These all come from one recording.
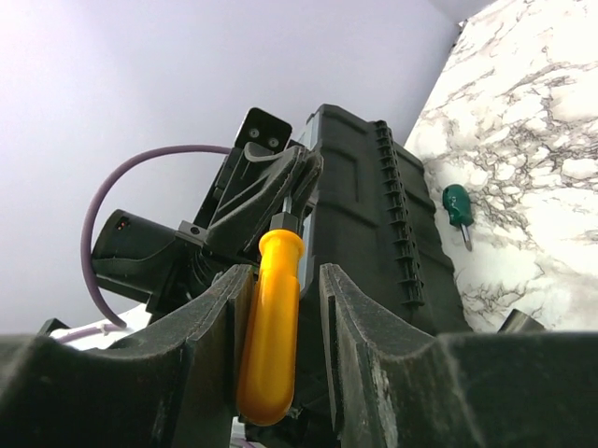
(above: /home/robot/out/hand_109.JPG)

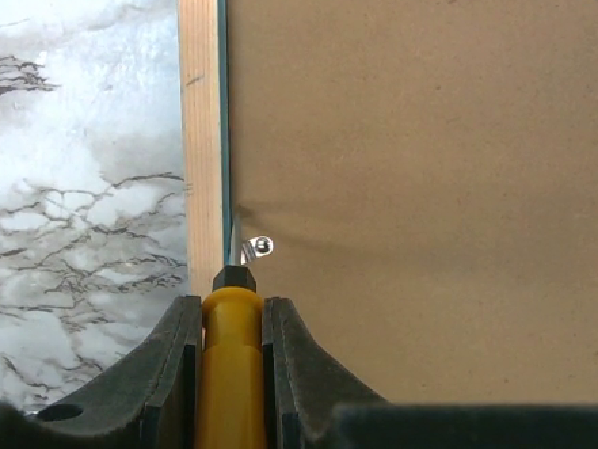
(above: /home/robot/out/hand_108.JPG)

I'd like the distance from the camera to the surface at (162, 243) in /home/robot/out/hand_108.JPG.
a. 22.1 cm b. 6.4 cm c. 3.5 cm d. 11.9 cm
a
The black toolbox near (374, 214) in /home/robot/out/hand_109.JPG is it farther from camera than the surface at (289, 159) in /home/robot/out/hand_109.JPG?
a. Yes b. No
a
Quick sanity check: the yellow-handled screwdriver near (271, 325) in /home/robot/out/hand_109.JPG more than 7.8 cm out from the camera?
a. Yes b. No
a
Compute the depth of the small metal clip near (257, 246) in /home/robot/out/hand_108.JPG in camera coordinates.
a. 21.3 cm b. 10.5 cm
a
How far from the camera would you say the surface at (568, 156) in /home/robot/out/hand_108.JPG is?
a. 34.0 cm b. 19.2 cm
b
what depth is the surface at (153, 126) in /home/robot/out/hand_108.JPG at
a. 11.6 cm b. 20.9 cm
b
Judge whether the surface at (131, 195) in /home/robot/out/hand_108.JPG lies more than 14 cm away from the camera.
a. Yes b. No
a
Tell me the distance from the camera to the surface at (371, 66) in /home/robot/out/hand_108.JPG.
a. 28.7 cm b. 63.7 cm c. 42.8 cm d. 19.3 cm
d
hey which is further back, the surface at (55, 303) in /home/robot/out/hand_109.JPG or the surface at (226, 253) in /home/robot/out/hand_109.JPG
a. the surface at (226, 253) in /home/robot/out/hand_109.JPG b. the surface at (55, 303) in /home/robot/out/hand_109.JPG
b
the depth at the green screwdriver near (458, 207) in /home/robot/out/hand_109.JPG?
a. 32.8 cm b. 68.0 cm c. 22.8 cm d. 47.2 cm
d
